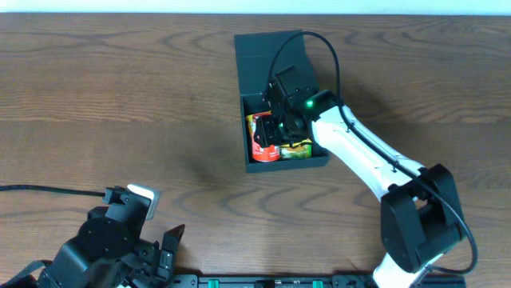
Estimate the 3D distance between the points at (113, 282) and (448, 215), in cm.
42.4
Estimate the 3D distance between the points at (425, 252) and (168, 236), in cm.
33.9
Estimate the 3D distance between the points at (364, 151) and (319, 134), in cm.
8.9
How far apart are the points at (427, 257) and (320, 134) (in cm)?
22.8
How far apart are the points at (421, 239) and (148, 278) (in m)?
0.362
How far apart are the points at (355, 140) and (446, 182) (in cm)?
13.0
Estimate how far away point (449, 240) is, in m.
0.469
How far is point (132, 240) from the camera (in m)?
0.400
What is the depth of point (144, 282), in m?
0.504
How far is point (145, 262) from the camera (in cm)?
49.3
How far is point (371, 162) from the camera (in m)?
0.495
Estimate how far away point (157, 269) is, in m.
0.518
